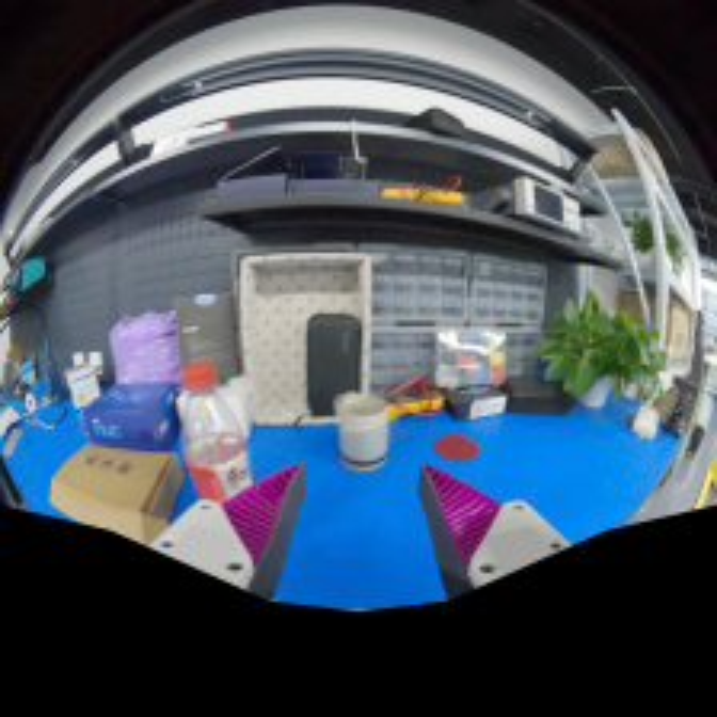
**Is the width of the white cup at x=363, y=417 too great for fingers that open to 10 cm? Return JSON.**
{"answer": false}

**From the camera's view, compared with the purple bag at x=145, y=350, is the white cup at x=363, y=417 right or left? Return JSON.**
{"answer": "right"}

